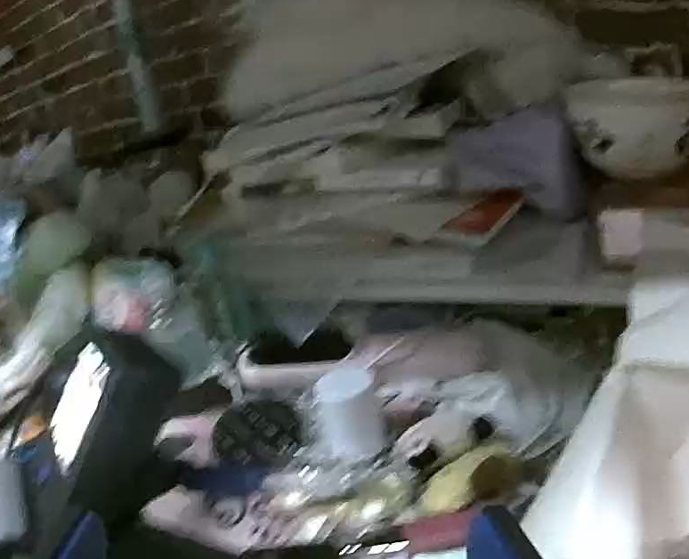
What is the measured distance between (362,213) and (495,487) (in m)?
0.247

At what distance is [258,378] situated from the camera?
1.401 ft

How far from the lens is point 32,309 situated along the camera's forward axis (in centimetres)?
46.6

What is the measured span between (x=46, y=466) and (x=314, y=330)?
245 millimetres

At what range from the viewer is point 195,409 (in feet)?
1.416

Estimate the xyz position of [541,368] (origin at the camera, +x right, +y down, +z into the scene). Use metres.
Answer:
(0.151, 0.063, 0.393)

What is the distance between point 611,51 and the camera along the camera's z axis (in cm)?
55.3

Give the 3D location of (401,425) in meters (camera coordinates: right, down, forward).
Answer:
(0.042, 0.104, 0.381)

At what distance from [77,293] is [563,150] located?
1.492ft

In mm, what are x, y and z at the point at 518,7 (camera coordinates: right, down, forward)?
(173, -269, 467)

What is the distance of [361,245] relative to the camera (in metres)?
0.445

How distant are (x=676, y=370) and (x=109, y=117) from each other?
3.420 feet

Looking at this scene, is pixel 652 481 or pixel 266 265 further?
pixel 266 265

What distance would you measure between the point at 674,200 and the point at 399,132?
246 mm

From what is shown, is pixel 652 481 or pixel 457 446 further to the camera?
pixel 457 446

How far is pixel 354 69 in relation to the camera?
515 mm

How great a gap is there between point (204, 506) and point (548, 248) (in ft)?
0.996

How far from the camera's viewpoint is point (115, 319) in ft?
1.632

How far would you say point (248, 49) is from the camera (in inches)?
22.52

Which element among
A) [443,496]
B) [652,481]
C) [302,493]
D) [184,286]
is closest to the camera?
[652,481]

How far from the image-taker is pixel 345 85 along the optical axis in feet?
1.667

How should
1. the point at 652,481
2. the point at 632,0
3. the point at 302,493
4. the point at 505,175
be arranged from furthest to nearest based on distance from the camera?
the point at 632,0, the point at 505,175, the point at 302,493, the point at 652,481
